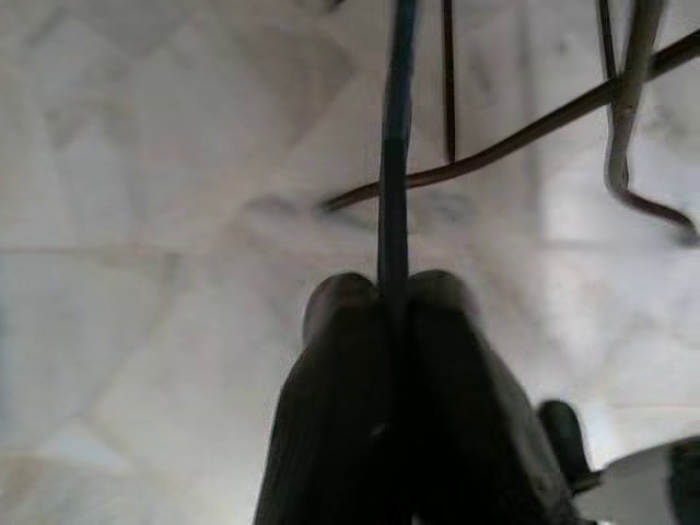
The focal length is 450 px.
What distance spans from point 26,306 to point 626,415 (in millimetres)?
1005

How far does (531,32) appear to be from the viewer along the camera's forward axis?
34.24 inches

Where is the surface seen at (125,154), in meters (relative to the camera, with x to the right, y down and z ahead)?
(-0.425, -0.198, 0.812)

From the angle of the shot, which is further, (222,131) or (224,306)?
(222,131)

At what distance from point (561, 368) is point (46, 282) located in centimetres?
87.9

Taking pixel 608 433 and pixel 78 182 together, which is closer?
pixel 608 433

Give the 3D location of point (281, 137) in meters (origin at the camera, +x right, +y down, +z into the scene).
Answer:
(-0.136, -0.231, 0.819)

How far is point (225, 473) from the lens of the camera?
640 mm

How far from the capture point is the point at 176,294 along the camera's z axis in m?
0.723

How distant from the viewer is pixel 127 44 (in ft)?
2.792

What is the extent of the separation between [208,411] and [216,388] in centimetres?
3.5

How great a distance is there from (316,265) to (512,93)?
0.494 metres

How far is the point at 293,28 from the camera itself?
0.869m

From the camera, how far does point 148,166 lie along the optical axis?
806mm

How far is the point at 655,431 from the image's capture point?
67.7 cm

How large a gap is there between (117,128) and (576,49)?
0.899 m

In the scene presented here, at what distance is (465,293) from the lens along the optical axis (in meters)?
0.079

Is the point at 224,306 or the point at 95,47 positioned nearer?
the point at 224,306

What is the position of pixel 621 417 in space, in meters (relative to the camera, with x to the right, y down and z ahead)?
(0.411, 0.240, 0.678)

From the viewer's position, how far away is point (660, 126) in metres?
0.838

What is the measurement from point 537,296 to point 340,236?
338mm
